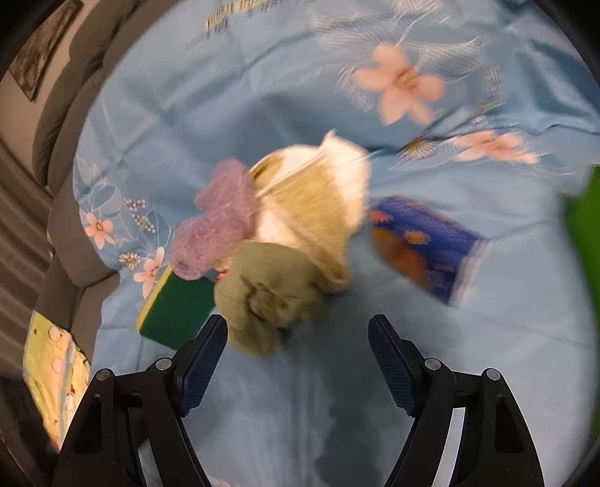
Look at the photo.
Which of the puff at column 217, row 221 and the blue printed packet at column 427, row 247 is the camera farther from?
Answer:
The puff.
I'd like the distance from the camera to the olive cloth at column 269, row 296. Answer in m.
Answer:
Approximately 0.158m.
How far into the scene is the cream cloth at column 315, row 202, counting from the camera? Answer in m.
Answer:
Approximately 0.175m.
Please report the distance between the lens and the sponge at column 176, row 307. Answer in m.
Answer:
Approximately 0.208m.
How much distance separates the camera from the spot at column 155, row 149? Answer in m.
Answer:
Approximately 0.266m.
